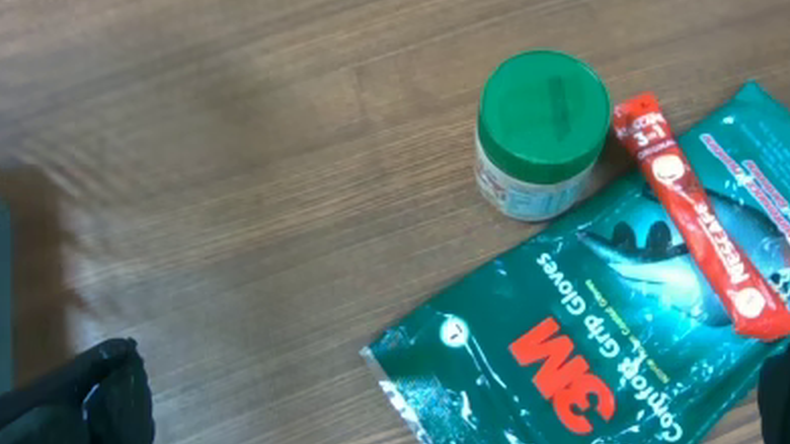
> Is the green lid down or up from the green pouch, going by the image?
Up.
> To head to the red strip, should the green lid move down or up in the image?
Down.
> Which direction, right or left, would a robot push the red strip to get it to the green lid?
Left.
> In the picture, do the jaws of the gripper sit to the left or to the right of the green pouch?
Left.
